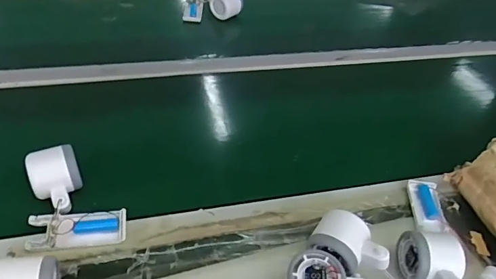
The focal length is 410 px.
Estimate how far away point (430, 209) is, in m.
0.529
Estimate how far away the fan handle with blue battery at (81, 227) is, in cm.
47.0
